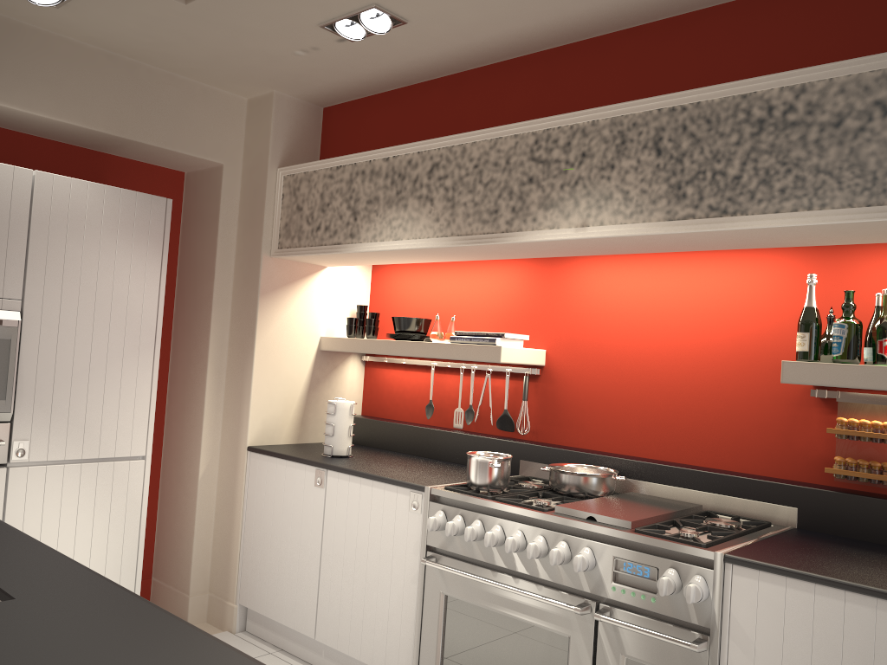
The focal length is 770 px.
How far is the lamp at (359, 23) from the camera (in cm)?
334.5
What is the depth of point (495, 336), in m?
3.941
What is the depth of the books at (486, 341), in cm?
394.8
